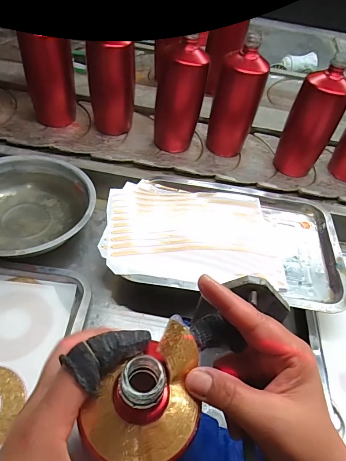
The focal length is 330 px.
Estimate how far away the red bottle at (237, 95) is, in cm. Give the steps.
Opposite edges: (256, 32), (220, 156)
Physical size ≈ 23.2 cm
Size in pixels = √((256 − 220)² + (156 − 32)²) = 129 px
Distance from the camera = focal length × physical size / size in pixels = 330 × 23.2 / 129 = 59.3 cm
